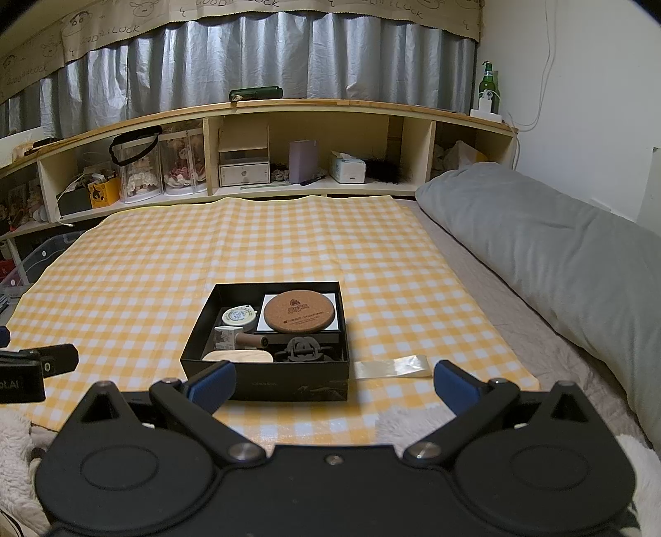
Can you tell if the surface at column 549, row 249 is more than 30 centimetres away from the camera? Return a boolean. true
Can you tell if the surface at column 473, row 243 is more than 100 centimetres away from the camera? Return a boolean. false
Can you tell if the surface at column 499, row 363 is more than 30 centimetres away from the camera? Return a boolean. true
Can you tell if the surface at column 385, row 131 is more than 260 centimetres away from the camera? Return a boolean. false
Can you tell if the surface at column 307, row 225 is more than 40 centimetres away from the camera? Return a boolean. true
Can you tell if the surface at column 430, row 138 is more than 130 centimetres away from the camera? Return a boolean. false
